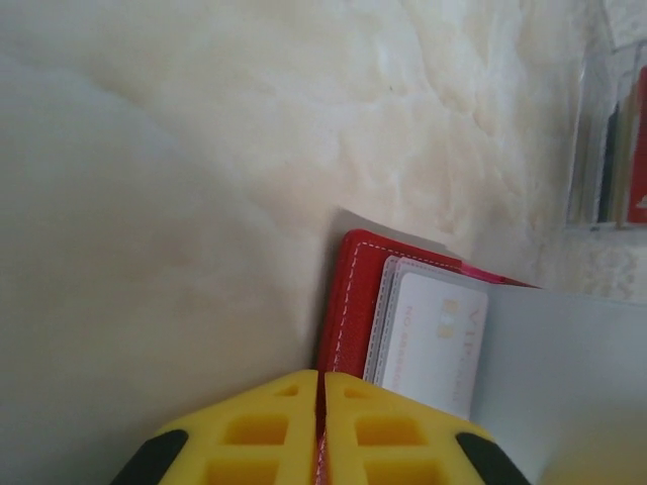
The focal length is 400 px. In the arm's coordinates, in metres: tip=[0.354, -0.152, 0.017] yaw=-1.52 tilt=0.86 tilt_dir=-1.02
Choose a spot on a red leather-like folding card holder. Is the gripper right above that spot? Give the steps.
Red leather-like folding card holder: at (349, 303)
Going straight down, the gripper lands at: (303, 383)
Offset right in the image ≈ 0.007 m
Offset up in the image ≈ 0.021 m
Image right, in the arm's axes = (cos(yaw), sin(yaw)) = (cos(-1.52), sin(-1.52)) = (0.051, -0.999)
Image up, in the arm's axes = (-sin(yaw), cos(yaw)) = (0.999, 0.051)
Move = offset right · image right + offset up · image up = 0.007 · (0.051, -0.999) + 0.021 · (0.999, 0.051) = (0.021, -0.006) m
Goal = tip + move = (0.354, -0.152) + (0.021, -0.006) = (0.375, -0.158) m
Distance to move = √(0.021² + (-0.006)²) = 0.022 m
Lined up (within 0.02 m)? 0.022 ≥ 0.02, so no
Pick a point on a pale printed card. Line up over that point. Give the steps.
Pale printed card: at (435, 338)
Going straight down, the gripper lands at: (303, 383)
Offset right in the image ≈ 0.037 m
Offset up in the image ≈ 0.006 m
Image right, in the arm's axes = (cos(yaw), sin(yaw)) = (cos(-1.52), sin(-1.52)) = (0.051, -0.999)
Image up, in the arm's axes = (-sin(yaw), cos(yaw)) = (0.999, 0.051)
Move = offset right · image right + offset up · image up = 0.037 · (0.051, -0.999) + 0.006 · (0.999, 0.051) = (0.008, -0.037) m
Goal = tip + move = (0.354, -0.152) + (0.008, -0.037) = (0.362, -0.189) m
Distance to move = √(0.008² + (-0.037)²) = 0.038 m
Lined up before moving (within 0.02 m)? 0.038 ≥ 0.02, so no
